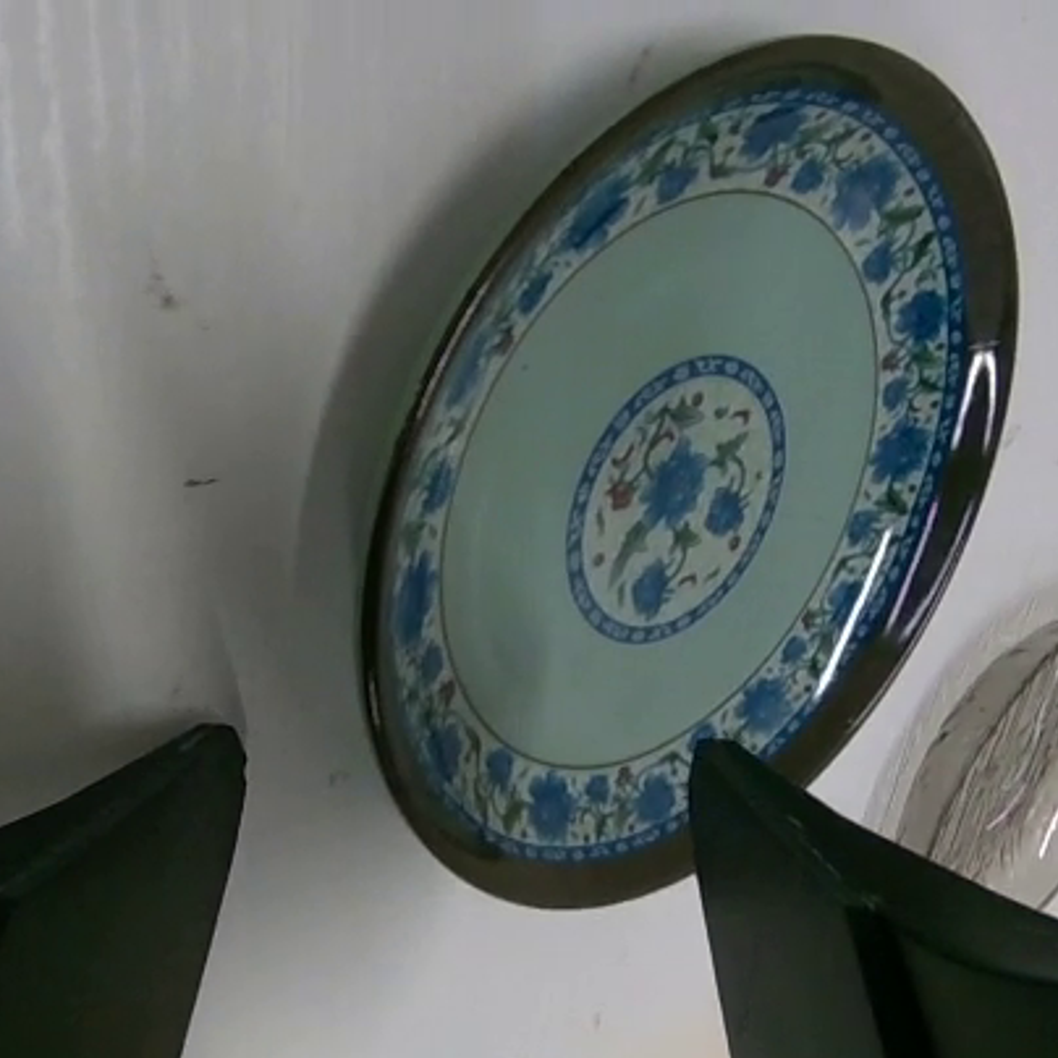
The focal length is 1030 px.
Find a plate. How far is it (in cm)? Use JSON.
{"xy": [697, 443], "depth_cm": 17.9}
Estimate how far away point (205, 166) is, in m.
0.115
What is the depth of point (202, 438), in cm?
12.8
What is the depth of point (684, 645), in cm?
20.1
